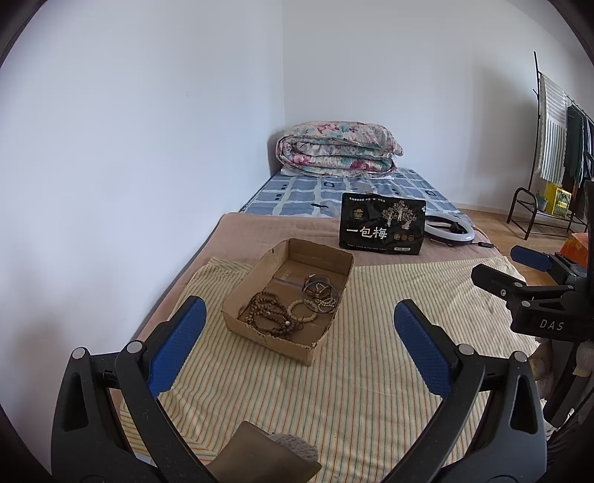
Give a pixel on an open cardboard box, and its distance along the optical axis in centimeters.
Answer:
[238, 302], 39.3 centimeters

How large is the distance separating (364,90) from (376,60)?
0.947ft

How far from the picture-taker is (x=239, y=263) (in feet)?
1.806

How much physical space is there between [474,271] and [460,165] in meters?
2.001

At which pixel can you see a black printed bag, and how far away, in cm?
(382, 228), 58.4 cm

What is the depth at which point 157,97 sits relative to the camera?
0.361 meters

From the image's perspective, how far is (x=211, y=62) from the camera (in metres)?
0.523

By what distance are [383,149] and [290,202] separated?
2.203 feet

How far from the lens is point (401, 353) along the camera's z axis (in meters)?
0.323

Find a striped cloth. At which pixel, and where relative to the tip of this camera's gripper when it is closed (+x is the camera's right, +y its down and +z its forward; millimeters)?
[352,371], offset (87, 181, 176)

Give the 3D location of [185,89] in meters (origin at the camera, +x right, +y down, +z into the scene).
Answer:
(-0.288, -0.371, 0.449)

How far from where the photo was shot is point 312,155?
127.0 cm

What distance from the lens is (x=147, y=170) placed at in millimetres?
388

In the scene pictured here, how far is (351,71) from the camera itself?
1.364m

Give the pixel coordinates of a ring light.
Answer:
(449, 232)

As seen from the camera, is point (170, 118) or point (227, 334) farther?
point (170, 118)

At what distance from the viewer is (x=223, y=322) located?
1.287ft

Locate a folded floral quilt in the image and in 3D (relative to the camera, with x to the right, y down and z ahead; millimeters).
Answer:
[338,152], at (237, -476, 1259)

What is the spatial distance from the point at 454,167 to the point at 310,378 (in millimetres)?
2013

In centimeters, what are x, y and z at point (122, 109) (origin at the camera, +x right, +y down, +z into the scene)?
(-31.9, -22.8, 27.7)

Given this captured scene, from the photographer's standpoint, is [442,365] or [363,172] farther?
[363,172]

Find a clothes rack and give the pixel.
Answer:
(536, 137)

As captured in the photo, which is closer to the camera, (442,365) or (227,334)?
(442,365)
